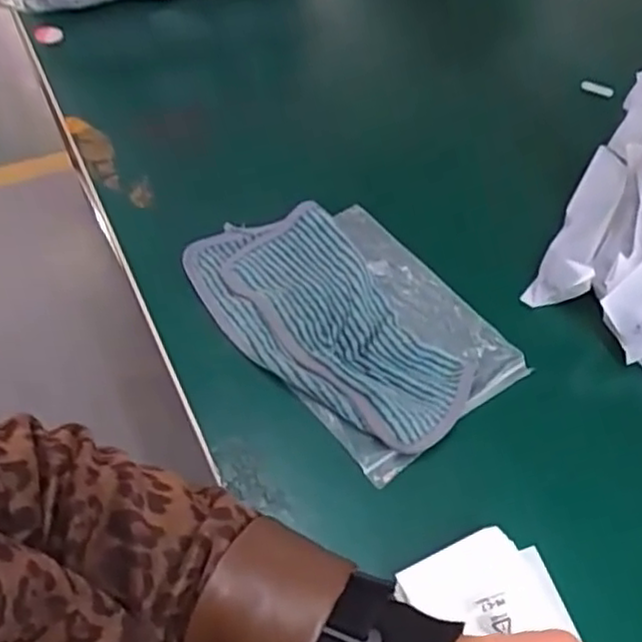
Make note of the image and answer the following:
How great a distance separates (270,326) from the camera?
527mm

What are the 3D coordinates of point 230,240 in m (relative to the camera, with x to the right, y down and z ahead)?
(-0.065, -0.054, 0.581)

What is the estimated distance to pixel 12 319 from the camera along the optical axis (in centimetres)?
183.3

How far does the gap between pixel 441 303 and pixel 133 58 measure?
459 mm

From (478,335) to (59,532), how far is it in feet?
1.045

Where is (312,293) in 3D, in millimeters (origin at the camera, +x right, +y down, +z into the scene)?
(-2, -14, 545)

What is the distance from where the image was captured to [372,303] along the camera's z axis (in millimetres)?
537

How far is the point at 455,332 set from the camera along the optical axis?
20.48 inches

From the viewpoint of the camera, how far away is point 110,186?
628 mm

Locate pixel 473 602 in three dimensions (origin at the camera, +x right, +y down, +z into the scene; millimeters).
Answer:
(87, 160, 372)

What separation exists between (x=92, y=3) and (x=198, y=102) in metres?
0.125

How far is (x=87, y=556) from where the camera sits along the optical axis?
1.057 feet

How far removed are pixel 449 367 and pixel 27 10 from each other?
0.559 metres

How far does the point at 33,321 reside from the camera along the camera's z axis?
1841 millimetres

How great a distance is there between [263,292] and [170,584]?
0.271 m

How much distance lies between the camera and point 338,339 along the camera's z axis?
0.518 meters

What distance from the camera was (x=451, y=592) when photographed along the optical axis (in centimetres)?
37.6
